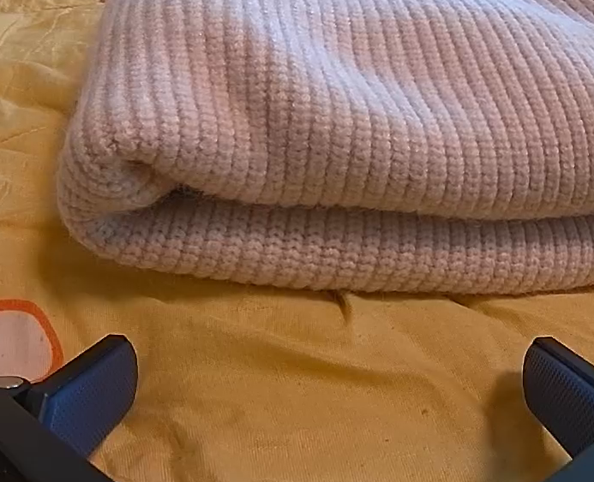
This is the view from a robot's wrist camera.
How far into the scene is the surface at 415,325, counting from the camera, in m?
Roughly 0.171 meters.
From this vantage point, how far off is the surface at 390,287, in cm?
Looks like 17.4 centimeters.
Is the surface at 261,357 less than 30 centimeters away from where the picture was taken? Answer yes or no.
Yes.
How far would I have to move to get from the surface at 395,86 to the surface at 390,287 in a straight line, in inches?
Looks like 2.1 inches.
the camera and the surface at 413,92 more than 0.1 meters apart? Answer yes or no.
Yes.
